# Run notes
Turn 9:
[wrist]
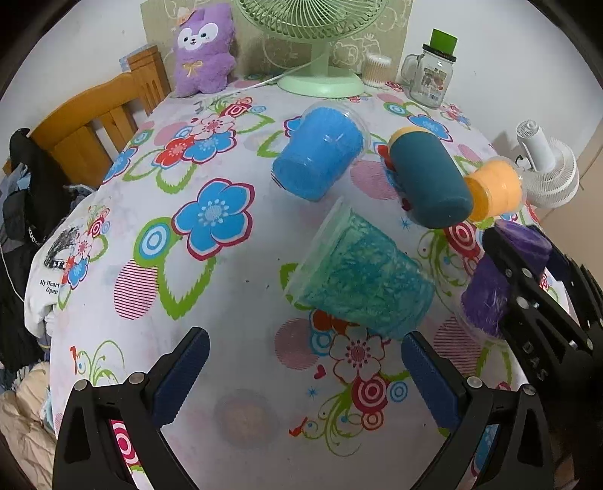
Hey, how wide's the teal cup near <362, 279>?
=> about 5.6cm
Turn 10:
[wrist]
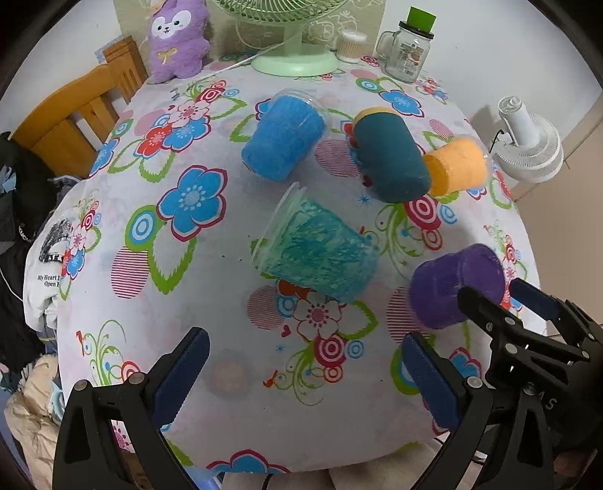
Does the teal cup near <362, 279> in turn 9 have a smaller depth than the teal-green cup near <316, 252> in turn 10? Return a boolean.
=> true
